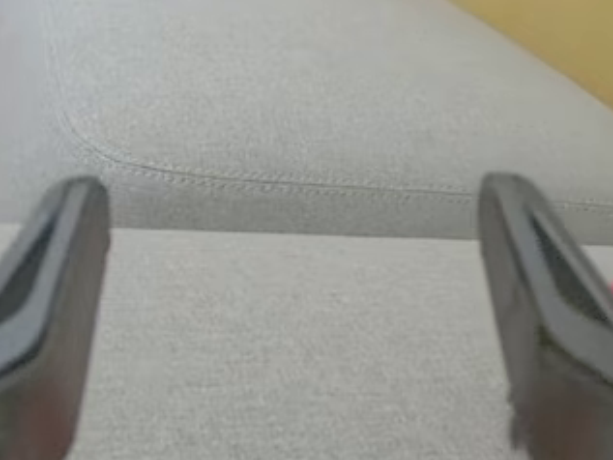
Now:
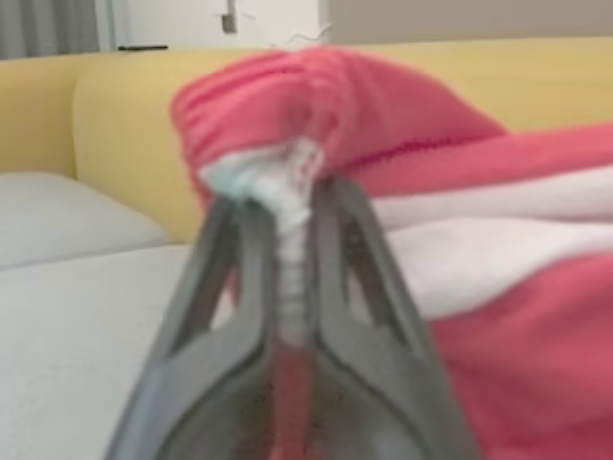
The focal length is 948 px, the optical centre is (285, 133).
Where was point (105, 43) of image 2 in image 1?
out of view
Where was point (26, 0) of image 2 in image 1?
out of view
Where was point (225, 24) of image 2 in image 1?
out of view
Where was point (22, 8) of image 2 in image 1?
out of view
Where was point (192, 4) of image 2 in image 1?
out of view
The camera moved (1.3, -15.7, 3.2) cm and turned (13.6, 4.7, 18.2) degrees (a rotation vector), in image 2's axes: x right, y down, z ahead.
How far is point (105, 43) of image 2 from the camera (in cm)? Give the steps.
Same point in image 1: out of view, so can't triangulate
Depth ≈ 355.1 cm
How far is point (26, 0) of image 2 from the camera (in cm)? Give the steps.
Same point in image 1: out of view, so can't triangulate
Depth ≈ 357.8 cm
